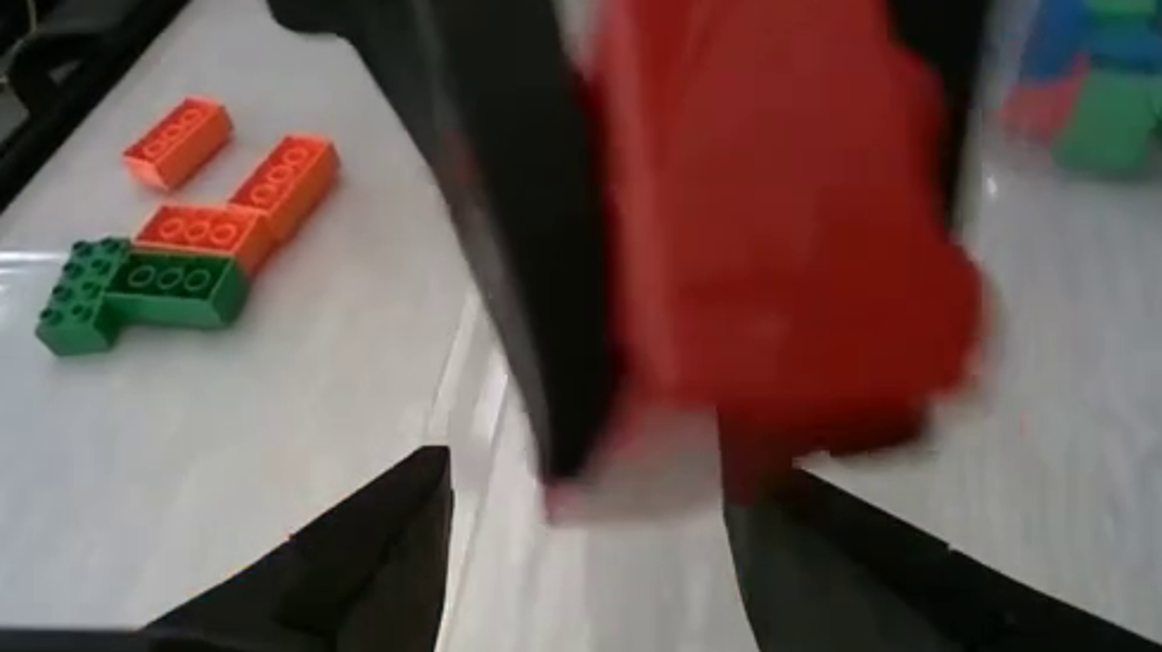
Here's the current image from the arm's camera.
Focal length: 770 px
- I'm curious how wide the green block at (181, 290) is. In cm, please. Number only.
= 3.8
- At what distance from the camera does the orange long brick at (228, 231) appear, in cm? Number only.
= 40.2
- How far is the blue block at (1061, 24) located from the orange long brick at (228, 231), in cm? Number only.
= 40.5
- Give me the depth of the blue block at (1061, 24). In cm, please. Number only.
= 33.8
